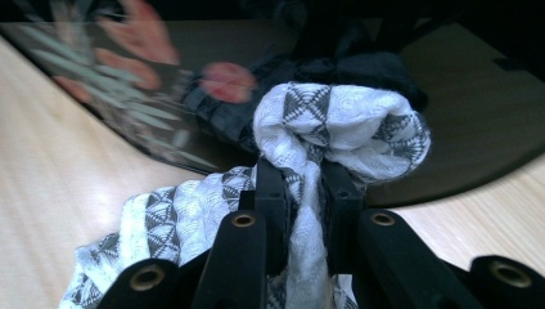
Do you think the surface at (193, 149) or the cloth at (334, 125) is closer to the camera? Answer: The cloth at (334, 125) is the nearer one.
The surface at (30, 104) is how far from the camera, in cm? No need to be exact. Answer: Close to 16cm.
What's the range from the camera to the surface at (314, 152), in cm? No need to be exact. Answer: Its depth is about 9cm.
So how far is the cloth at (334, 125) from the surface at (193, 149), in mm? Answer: Straight line: 66mm.
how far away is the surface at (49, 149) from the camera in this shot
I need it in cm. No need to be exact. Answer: Around 16cm.
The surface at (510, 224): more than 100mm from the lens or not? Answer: yes
